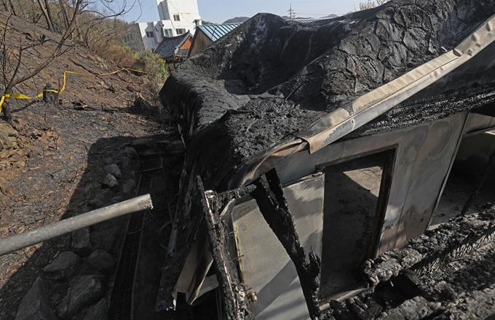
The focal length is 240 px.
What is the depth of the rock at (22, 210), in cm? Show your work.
Endpoints: (13, 211), (28, 208)
Physical span ~ 37.7 cm
Span in pixels = sqrt((28 - 13)**2 + (211 - 208)**2) = 15 px
Depth = focal length * physical span / span in pixels = 240 * 37.7 / 15 = 603.2 cm
